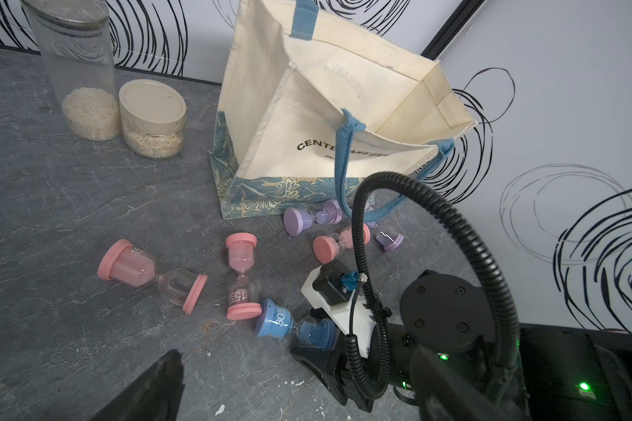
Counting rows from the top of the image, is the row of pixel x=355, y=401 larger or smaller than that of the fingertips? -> larger
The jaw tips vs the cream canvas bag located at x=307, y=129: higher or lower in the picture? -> lower
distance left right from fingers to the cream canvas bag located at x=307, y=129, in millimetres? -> 14 millimeters to the right
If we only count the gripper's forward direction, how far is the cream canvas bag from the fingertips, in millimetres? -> around 241 millimeters
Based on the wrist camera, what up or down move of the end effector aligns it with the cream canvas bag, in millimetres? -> 45 millimeters up
